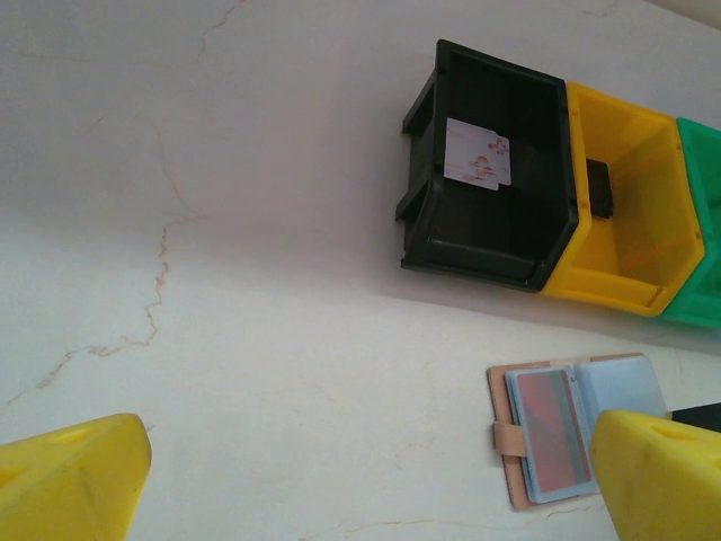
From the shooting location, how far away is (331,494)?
0.29m

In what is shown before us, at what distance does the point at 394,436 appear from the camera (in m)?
0.32

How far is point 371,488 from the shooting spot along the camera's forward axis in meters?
0.30

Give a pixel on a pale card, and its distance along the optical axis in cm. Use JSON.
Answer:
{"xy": [479, 153], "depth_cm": 41.4}

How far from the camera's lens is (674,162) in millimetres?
390

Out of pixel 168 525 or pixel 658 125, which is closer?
pixel 168 525

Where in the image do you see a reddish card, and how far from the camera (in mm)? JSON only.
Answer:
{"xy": [552, 433], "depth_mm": 339}

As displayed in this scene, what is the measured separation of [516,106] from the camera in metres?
0.40

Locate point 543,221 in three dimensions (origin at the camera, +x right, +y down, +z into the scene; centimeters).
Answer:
(14.7, -3.9, 35.5)

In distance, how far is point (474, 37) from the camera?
0.48 m

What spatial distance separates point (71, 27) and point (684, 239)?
52.9 cm

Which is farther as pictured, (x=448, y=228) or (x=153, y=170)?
(x=448, y=228)

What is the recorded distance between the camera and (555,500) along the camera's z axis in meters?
0.33

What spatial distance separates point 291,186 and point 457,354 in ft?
0.62

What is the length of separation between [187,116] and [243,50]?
0.09m

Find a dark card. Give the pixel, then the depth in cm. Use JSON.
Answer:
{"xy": [599, 187], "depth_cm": 44.2}

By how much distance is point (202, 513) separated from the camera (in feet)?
0.89

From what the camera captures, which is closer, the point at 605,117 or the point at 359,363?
the point at 359,363

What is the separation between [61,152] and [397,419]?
0.31 meters

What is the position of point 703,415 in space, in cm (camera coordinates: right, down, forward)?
(22.7, 9.6, 29.1)
